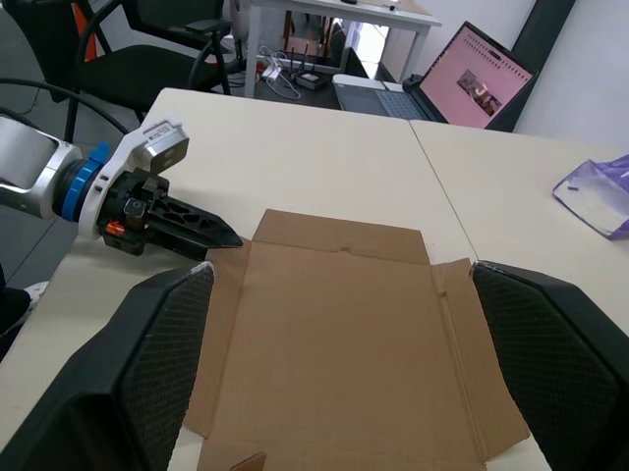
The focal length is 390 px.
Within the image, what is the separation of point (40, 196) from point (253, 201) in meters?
0.201

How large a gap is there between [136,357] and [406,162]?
55.2 cm

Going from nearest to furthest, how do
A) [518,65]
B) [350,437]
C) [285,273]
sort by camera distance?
1. [350,437]
2. [285,273]
3. [518,65]

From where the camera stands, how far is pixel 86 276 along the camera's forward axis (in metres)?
0.320

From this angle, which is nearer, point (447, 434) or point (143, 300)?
point (143, 300)

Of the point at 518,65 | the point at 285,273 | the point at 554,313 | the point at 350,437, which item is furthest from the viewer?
the point at 518,65

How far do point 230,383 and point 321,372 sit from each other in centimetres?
6.7

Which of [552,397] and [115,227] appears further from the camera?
[115,227]

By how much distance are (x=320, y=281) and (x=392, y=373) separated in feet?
0.339

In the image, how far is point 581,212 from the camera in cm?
55.3

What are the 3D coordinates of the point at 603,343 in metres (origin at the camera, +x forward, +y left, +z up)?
(0.061, -0.047, -0.017)

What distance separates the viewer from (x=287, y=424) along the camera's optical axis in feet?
0.831

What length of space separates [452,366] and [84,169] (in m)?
0.327

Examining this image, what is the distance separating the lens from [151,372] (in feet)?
0.210

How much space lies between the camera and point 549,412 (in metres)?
0.070

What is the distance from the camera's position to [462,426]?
0.274 metres

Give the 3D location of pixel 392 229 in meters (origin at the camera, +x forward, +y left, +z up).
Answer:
(0.433, -0.087, 0.009)

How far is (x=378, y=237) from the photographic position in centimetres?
41.9

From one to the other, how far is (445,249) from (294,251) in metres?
0.174

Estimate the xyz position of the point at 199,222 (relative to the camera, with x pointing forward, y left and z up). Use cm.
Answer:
(31.2, 9.4, 1.2)

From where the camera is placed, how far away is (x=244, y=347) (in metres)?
0.291

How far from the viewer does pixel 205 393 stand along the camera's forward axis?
0.258 meters
